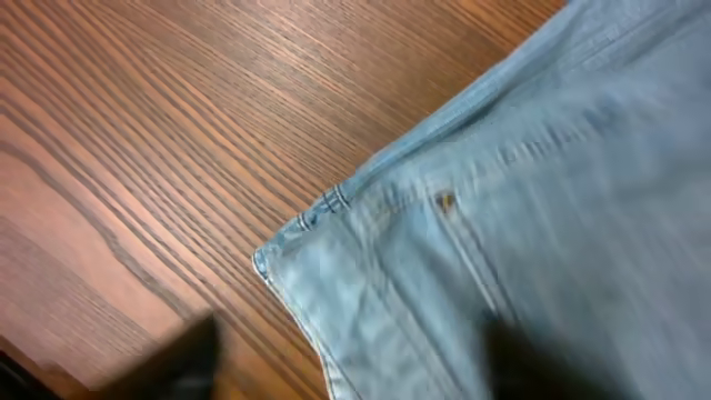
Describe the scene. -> A light blue denim garment with visible stitching lies on a brown surface with dark wood grain. Blurry dark shapes, likely the gripper's fingers, show at the bottom edge.
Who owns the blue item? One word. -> Unknown
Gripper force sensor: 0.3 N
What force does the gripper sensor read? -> 0.3 N
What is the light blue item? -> A denim garment
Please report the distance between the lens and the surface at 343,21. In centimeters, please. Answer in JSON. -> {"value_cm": 20.2}
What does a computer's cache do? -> It keeps frequently used data close at hand so it can be accessed faster.
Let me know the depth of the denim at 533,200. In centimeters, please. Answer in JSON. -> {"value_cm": 19.8}
